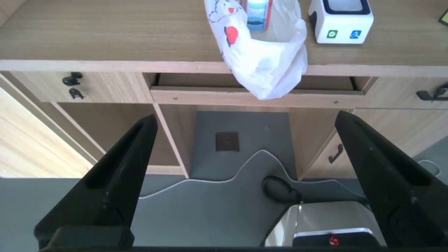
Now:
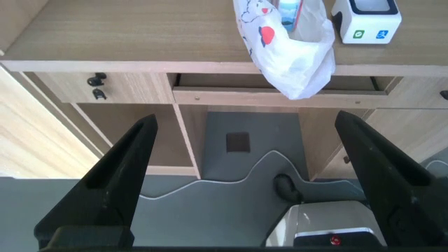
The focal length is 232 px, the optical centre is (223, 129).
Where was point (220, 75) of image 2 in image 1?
[198, 75]
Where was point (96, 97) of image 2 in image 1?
[73, 97]
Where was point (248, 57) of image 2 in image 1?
[220, 56]
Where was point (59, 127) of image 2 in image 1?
[40, 126]
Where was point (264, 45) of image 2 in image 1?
[230, 45]
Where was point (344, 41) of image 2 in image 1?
[318, 41]
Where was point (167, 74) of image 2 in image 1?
[143, 74]
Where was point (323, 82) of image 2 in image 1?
[294, 82]
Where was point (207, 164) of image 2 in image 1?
[196, 163]
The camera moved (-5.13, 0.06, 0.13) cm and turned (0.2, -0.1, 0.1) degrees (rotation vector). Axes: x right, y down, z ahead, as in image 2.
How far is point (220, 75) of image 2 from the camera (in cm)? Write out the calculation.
Match in image 1: (198, 75)
Lens distortion: small
Corrected for the turn = (198, 75) rotated by (-0.2, 0.1, -0.1) degrees = (198, 76)
Disparity in x = 198 − 220 = -22 px
Pixels from centre = 198 − 223 = -25 px
Depth = (focal length × move right − pixels from centre × move ahead) / disparity = (232 × (-5.13) − (-25) × 0.13) / (-22) = (-1190.16 − (-3.25)) / (-22) = -1186.91 / (-22) = 54.0 cm
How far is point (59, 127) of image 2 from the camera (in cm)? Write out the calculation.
Match in image 1: (40, 126)
Lens distortion: small
Corrected for the turn = (40, 126) rotated by (-0.2, 0.1, -0.1) degrees = (41, 127)
Disparity in x = 41 − 59 = -18 px
Pixels from centre = 41 − 223 = -182 px
Depth = (focal length × move right − pixels from centre × move ahead) / disparity = (232 × (-5.13) − (-182) × 0.13) / (-18) = (-1190.16 − (-23.66)) / (-18) = -1166.5 / (-18) = 64.8 cm
